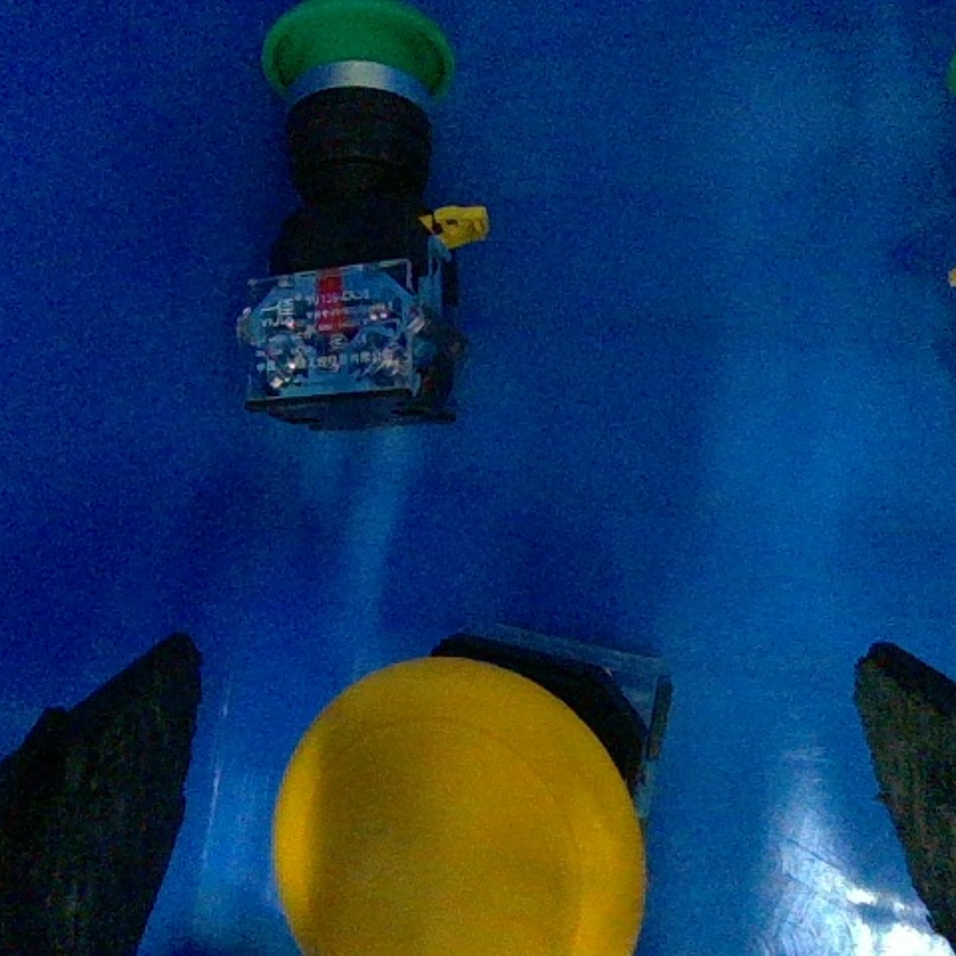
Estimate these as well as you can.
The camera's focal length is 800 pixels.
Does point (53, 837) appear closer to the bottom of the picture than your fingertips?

Yes

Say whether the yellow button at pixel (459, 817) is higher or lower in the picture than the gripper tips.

Lower

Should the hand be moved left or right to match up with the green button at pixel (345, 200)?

Left

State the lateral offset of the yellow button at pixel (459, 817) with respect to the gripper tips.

Left: 0.8 centimetres

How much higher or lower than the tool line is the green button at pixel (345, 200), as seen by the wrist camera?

Up: 4.1 centimetres

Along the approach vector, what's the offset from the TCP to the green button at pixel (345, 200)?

About 8.1 centimetres

